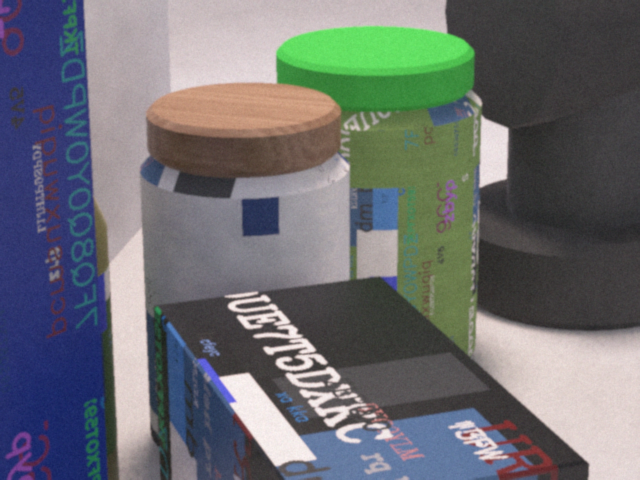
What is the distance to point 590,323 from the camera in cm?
66.6

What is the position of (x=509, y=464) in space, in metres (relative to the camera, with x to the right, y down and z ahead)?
(0.043, 0.051, 0.403)

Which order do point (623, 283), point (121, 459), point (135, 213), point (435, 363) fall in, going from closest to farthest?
point (435, 363), point (121, 459), point (623, 283), point (135, 213)

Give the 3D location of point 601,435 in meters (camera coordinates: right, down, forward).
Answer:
(0.094, 0.065, 0.585)

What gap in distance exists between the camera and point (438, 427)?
42.1cm

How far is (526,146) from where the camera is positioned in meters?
0.679

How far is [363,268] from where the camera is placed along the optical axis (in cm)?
59.8

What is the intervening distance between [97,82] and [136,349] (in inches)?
4.81

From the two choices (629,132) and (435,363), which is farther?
(629,132)

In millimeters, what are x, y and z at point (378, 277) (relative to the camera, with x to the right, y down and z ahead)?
(17, 11, 519)

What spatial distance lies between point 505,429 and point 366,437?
34mm

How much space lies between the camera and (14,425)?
0.393 m

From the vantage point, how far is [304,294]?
506 mm

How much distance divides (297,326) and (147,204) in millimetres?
81

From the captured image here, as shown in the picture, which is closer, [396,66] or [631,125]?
[396,66]

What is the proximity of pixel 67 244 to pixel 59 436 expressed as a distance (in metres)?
0.046

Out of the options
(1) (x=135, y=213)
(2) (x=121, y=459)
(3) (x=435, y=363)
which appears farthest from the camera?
(1) (x=135, y=213)

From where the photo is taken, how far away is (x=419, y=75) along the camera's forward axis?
0.581 metres

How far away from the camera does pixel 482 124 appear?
3.120 feet

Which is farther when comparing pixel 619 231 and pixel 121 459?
pixel 619 231

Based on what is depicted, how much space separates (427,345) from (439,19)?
760 mm

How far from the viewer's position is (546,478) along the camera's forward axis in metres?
0.402

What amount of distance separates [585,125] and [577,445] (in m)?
0.141
